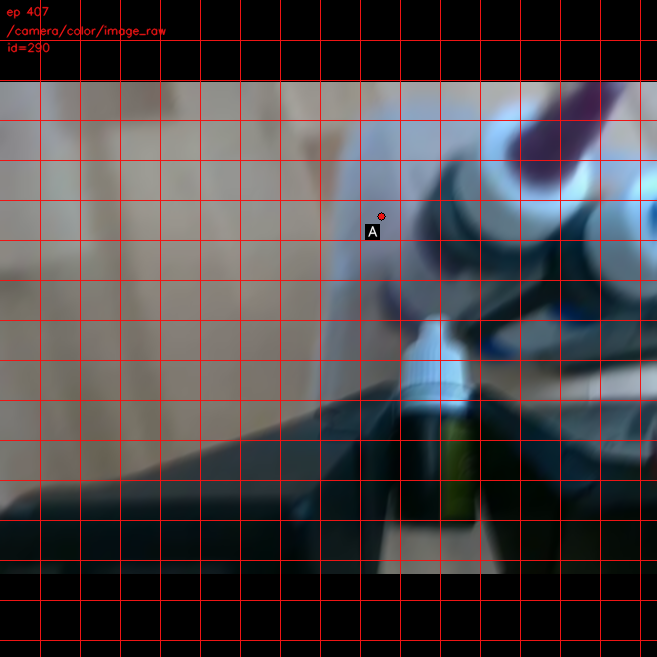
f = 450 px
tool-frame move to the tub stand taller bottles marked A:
Left 1.6 cm, up 3.4 cm, forward 10.1 cm.
